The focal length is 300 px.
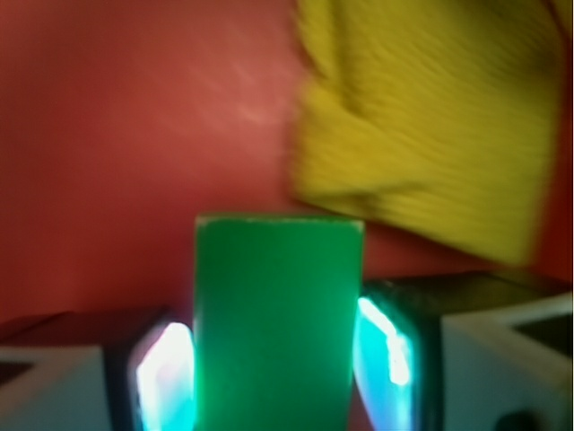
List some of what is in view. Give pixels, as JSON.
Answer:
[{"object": "green block", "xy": [279, 324]}]

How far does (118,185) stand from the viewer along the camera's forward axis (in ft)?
0.255

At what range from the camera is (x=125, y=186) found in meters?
0.078
